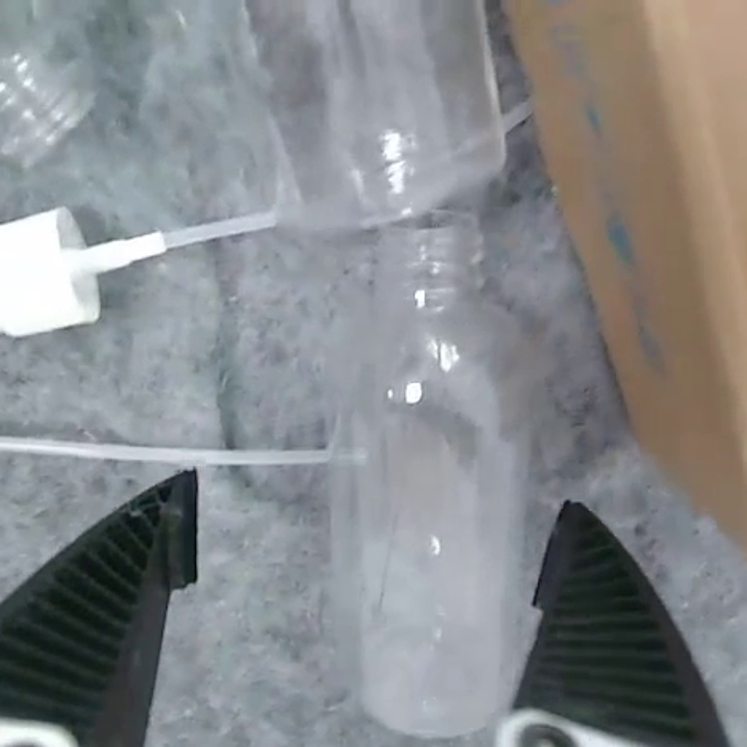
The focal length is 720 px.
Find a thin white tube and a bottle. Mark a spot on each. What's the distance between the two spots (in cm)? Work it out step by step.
Thin white tube: at (53, 447), depth ≈ 17.3 cm
Bottle: at (433, 438), depth ≈ 15.9 cm
Difference in the image plane ≈ 8.8 cm
Depth difference = 17.3 - 15.9 = 1.4 cm
Straight-line distance = √(difference in the image plane² + depth difference²) = √(8.8² + 1.4²) = 8.9 cm
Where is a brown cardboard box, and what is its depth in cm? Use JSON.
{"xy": [648, 86], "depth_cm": 9.7}
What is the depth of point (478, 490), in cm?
16.2
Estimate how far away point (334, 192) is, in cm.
15.0
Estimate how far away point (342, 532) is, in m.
0.18
